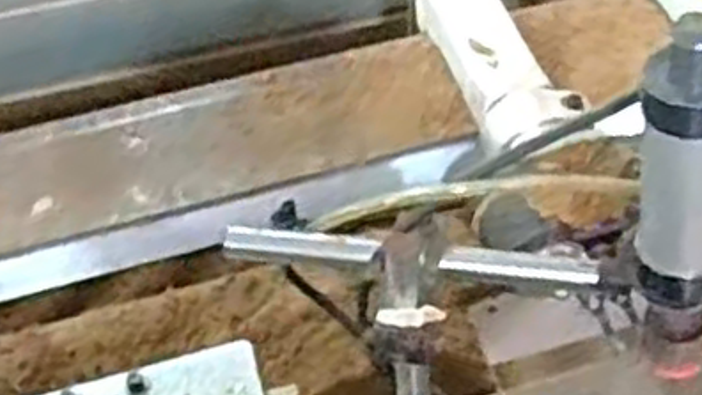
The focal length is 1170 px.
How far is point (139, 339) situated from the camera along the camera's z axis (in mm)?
1161

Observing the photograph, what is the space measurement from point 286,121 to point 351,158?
0.07 m

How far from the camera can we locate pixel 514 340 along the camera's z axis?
1174 millimetres

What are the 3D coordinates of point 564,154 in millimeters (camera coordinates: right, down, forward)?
(157, -31, 854)

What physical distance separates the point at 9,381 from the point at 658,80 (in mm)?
773

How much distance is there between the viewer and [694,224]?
611mm

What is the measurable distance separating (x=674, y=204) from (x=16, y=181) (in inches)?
23.10

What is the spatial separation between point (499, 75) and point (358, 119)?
0.13m

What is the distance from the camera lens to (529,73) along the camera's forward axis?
3.101 ft

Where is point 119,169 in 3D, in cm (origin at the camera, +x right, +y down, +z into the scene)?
(-19.3, -2.4, 98.3)

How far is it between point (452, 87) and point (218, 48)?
578 mm

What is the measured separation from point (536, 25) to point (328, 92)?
0.692 ft

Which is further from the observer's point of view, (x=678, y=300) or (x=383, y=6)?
(x=383, y=6)

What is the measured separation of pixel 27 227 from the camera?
0.96m

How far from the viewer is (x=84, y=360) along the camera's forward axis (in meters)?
1.15

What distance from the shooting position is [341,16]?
4.991ft

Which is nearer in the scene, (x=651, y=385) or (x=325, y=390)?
(x=651, y=385)

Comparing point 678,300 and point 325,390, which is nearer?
point 678,300

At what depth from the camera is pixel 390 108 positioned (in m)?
1.01

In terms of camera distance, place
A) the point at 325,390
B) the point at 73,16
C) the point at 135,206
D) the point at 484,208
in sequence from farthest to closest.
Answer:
1. the point at 73,16
2. the point at 325,390
3. the point at 135,206
4. the point at 484,208

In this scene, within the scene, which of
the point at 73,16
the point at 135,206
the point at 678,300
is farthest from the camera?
the point at 73,16

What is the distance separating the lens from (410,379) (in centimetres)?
69.9

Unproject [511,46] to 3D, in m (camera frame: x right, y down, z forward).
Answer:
(0.132, -0.124, 0.959)
